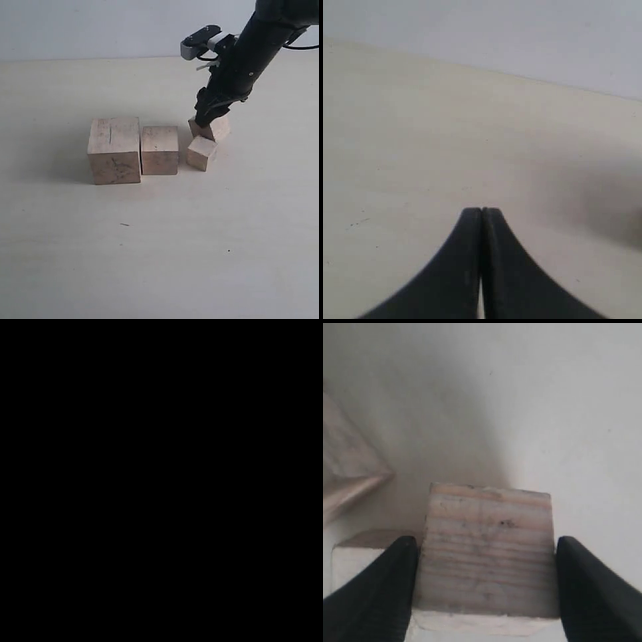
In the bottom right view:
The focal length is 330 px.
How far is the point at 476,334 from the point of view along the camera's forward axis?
0.588ft

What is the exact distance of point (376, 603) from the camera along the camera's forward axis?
0.261 feet

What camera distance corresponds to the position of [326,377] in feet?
0.614

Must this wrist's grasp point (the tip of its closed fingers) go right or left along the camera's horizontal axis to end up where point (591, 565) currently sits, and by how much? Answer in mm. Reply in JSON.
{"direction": "right", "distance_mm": 28}

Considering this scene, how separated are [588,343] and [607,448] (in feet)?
0.190

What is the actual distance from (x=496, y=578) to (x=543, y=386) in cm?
12.2

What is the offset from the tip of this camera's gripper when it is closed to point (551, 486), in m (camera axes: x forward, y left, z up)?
(0.057, -0.035, 0.026)

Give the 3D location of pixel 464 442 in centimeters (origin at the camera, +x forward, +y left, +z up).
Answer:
(18.2, 1.0, 2.2)

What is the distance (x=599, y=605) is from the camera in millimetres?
79

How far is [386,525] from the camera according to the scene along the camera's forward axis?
0.187 m

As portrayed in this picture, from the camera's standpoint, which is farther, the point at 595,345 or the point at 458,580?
the point at 595,345

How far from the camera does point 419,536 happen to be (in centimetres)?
18.3

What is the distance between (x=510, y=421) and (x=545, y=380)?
1.15 inches

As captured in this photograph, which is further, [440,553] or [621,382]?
[621,382]

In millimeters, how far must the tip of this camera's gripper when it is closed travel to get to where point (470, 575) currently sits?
32

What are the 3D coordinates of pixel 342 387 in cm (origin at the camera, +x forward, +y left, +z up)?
(18.7, 8.0, 5.4)

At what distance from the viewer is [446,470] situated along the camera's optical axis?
183 mm

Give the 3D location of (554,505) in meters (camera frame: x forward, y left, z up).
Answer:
(0.179, -0.039, -0.012)

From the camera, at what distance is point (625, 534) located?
176 mm

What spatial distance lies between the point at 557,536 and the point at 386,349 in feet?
0.463

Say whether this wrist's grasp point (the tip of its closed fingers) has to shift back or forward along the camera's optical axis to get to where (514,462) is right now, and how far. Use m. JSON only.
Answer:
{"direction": "forward", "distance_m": 0.058}

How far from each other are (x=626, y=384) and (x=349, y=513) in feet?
0.554

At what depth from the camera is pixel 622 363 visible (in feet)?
0.571

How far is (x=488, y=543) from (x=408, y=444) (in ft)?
0.325
